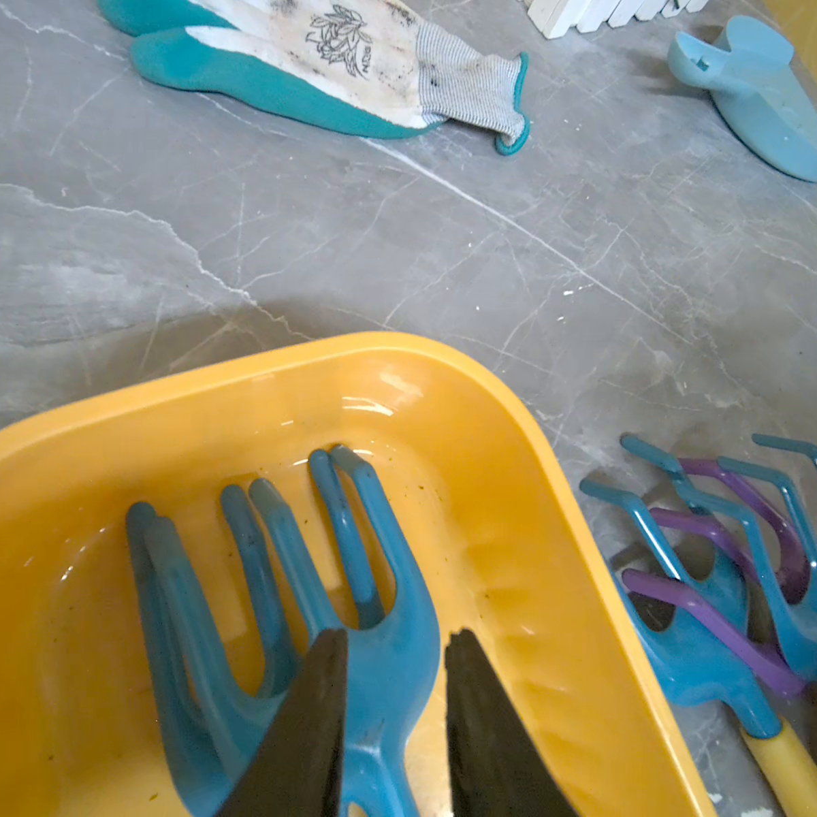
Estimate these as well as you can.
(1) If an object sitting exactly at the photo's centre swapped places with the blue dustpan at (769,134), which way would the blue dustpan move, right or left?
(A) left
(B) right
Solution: (A) left
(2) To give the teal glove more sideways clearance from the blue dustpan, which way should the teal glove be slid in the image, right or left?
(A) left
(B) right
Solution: (A) left
